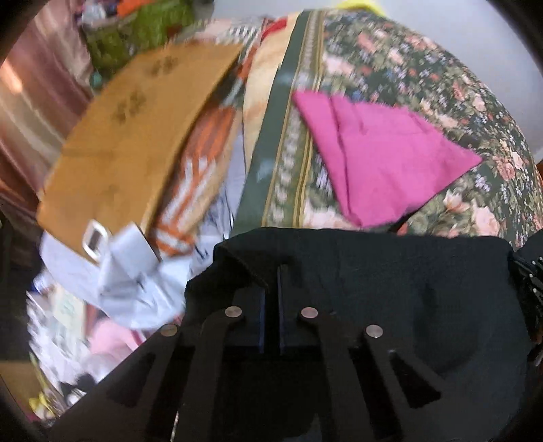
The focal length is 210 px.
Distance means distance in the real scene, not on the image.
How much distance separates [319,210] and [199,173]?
0.175 metres

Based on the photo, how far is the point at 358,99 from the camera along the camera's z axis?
245 millimetres

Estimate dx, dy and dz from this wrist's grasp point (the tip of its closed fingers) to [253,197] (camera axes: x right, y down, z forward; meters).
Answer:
(-0.017, -0.055, 0.061)

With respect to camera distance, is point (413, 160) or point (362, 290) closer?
point (362, 290)

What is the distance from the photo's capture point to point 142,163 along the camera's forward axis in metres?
0.240

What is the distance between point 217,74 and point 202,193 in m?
0.229

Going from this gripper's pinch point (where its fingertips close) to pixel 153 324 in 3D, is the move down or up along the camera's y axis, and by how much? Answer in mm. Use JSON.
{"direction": "down", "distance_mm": 93}

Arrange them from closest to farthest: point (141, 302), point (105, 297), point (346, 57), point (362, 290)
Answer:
point (362, 290)
point (105, 297)
point (141, 302)
point (346, 57)

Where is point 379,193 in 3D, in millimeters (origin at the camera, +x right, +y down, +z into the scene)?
(117, -28, 206)

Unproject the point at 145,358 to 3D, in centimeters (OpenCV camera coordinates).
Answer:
(-4.4, 4.8, 5.0)

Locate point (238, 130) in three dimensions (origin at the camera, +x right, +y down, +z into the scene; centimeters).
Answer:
(-5.4, -14.3, 31.2)

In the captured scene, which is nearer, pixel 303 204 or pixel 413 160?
pixel 303 204

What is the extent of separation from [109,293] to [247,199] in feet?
0.610

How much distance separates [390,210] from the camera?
0.200 metres

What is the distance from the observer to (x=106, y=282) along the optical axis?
162 mm

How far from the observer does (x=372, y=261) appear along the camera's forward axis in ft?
0.447

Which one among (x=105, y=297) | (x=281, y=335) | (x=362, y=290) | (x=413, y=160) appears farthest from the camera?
(x=413, y=160)

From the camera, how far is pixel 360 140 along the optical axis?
0.215 m

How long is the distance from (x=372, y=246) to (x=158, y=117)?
1.099 feet

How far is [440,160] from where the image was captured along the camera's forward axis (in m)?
0.228

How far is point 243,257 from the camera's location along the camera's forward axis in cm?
12.1

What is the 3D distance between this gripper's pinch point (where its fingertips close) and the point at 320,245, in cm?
3.9

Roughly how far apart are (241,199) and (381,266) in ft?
0.434

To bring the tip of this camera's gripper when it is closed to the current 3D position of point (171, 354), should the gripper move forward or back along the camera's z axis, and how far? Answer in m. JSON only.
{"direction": "back", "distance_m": 0.077}

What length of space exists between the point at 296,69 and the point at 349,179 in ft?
0.609

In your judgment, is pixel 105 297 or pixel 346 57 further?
pixel 346 57

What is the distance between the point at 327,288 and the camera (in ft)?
0.412
